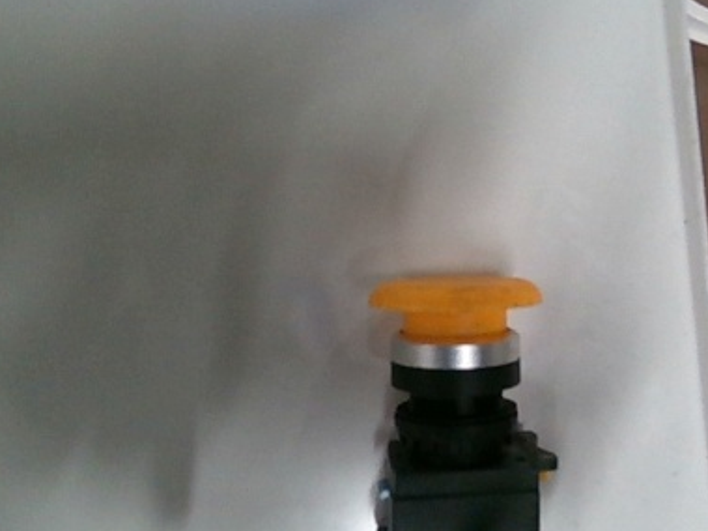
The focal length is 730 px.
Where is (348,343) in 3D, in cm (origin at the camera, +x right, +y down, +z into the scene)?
(-0.1, 2.0, 18.2)

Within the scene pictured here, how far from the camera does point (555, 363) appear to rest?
7.13 inches

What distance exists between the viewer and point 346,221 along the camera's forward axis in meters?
0.183

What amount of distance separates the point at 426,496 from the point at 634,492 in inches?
2.53

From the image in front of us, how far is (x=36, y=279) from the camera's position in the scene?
18.4 cm

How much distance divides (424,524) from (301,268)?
69 millimetres

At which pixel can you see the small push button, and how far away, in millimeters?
(456,459), 154 millimeters

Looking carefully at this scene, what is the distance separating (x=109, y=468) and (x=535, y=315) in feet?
0.369

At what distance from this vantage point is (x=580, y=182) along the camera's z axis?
0.599 ft

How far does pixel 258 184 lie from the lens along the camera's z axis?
18.4cm

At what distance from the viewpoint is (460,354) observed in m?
0.152

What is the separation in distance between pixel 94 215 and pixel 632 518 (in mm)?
157

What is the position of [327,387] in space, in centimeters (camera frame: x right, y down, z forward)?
(-0.6, 3.1, 18.1)

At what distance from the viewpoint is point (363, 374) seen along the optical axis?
0.595 ft

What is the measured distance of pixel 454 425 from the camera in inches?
6.04
